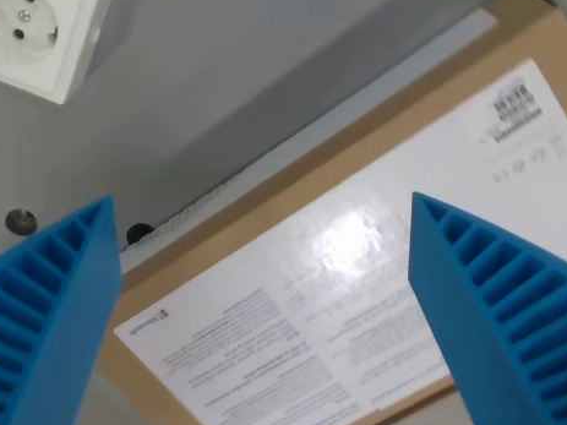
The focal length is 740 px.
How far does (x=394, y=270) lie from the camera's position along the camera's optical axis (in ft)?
1.252

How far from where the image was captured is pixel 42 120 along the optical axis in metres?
0.405

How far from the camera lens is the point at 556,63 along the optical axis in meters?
0.339

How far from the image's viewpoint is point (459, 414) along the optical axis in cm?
50.5

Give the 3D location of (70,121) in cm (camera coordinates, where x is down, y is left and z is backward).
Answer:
(-5.0, 11.7, -40.6)

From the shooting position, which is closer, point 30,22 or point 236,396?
point 30,22

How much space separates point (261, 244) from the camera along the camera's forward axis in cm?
37.4

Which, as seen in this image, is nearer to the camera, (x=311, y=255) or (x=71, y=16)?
(x=71, y=16)

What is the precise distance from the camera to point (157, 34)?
15.20 inches

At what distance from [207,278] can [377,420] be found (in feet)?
0.437

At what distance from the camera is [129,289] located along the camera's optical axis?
384 mm

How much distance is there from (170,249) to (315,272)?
0.078 meters

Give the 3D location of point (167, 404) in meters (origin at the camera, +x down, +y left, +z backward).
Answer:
(0.108, 0.065, -0.416)

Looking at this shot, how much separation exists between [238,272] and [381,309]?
0.257ft

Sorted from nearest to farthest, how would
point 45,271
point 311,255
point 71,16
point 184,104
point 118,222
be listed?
point 45,271
point 71,16
point 311,255
point 184,104
point 118,222

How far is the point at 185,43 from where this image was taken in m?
0.388

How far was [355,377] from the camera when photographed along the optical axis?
411 millimetres

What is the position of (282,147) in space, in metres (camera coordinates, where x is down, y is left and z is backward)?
(-0.036, 0.001, -0.408)

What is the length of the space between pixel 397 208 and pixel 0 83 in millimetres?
220

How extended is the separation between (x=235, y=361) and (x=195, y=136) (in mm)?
127

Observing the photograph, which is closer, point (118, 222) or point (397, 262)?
point (397, 262)

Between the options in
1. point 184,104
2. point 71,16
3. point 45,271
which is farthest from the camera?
point 184,104

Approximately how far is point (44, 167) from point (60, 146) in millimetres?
16
